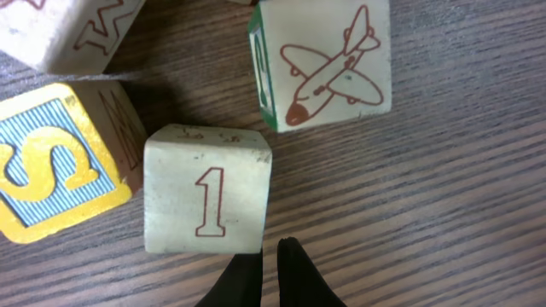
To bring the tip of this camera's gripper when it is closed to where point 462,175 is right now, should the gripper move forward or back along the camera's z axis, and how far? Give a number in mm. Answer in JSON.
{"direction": "forward", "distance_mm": 22}

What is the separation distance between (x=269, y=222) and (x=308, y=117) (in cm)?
5.5

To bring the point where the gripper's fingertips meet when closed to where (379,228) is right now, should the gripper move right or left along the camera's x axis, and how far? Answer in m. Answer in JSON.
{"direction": "right", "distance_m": 0.046}

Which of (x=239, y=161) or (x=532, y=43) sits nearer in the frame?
(x=239, y=161)

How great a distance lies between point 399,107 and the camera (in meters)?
0.104

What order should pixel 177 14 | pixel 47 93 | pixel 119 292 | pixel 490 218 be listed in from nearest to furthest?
pixel 47 93 → pixel 177 14 → pixel 119 292 → pixel 490 218

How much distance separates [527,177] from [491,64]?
58 mm

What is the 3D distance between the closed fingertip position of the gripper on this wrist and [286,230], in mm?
16

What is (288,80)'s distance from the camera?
64 millimetres

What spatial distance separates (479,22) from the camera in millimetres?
100

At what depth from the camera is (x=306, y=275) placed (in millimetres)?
66

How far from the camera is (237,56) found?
89mm

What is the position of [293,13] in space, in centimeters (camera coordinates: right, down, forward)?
(0.4, -3.1, 6.0)

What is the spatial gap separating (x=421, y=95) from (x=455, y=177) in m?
0.041

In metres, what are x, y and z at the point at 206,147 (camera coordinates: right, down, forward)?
(-0.016, -0.001, 0.066)

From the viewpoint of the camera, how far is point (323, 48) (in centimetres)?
6.3

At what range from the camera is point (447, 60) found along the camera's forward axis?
102 millimetres

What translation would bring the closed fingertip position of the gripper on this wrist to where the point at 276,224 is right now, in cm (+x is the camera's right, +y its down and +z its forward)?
(0.2, -0.6, 1.3)

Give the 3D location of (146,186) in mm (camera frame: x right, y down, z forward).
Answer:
(-30, 8, 65)

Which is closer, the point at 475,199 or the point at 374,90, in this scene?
the point at 374,90

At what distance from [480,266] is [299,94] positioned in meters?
0.136

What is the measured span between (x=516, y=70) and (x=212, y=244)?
13.0cm

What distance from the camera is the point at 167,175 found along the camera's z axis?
0.064 metres

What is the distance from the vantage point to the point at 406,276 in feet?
0.417

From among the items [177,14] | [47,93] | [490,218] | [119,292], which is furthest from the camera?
[490,218]
